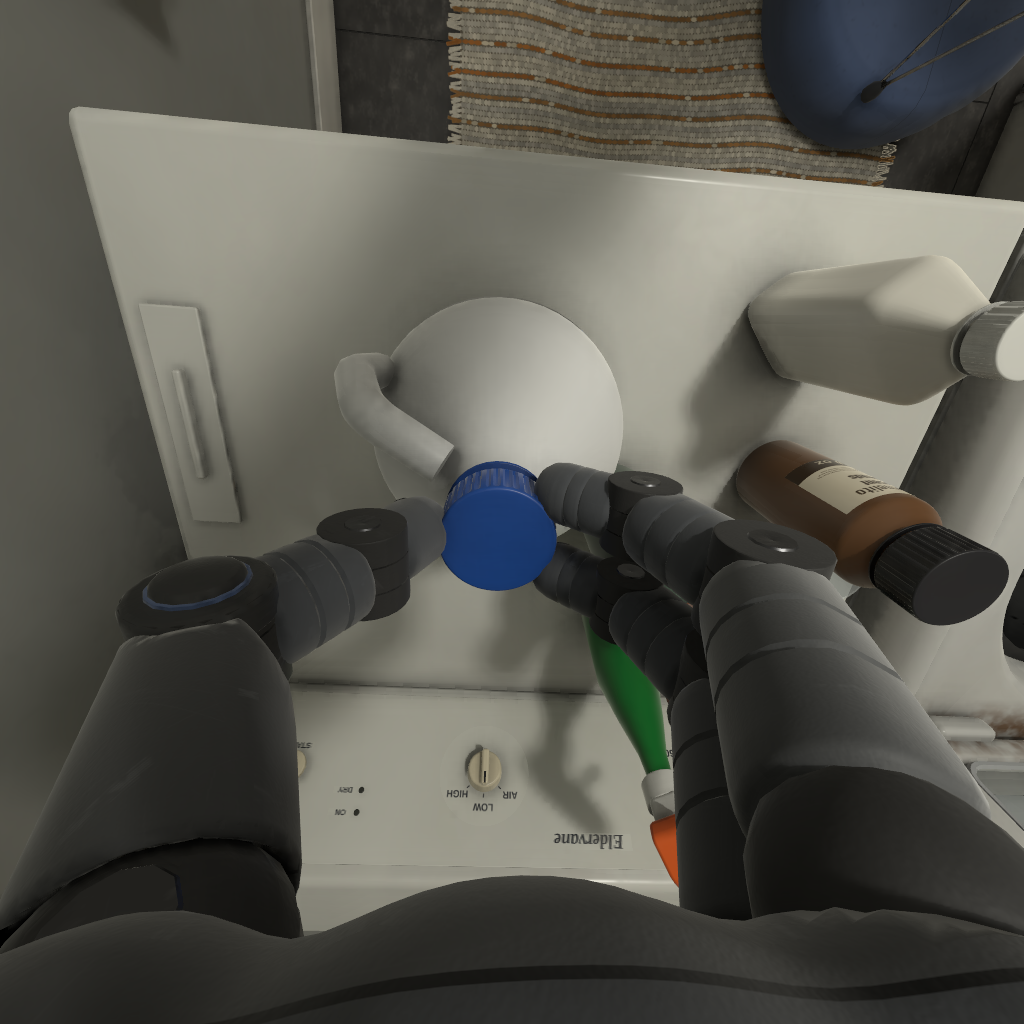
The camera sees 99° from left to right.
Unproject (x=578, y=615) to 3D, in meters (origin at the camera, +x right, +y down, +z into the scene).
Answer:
(0.078, 0.121, 0.510)

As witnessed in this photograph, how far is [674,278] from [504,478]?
0.318 m

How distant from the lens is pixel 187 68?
0.549 m

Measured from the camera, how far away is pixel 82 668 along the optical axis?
1.485 feet

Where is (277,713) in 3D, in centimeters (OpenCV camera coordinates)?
(-3.7, 3.2, 6.9)

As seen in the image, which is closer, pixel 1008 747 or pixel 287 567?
pixel 287 567

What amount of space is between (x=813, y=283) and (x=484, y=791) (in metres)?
0.549

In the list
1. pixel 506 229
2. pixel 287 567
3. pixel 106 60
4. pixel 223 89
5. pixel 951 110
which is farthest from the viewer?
pixel 951 110

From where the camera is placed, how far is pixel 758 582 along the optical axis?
7.7 centimetres

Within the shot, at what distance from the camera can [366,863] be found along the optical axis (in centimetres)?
42.4

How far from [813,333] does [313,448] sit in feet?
1.382

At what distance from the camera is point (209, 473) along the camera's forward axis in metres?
0.422

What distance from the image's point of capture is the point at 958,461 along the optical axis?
17.29 inches

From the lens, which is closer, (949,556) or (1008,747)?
(949,556)

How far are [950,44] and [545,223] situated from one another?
3.797 feet

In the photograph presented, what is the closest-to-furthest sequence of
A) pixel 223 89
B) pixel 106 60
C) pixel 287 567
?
pixel 287 567 < pixel 106 60 < pixel 223 89

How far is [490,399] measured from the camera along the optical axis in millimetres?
186

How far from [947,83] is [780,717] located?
144.3 centimetres

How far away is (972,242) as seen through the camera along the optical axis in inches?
14.12

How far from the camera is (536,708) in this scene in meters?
0.540

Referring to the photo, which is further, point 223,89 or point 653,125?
point 653,125

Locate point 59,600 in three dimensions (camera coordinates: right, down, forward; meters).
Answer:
(-0.439, 0.086, 0.424)

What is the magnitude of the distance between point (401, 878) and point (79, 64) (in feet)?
2.725
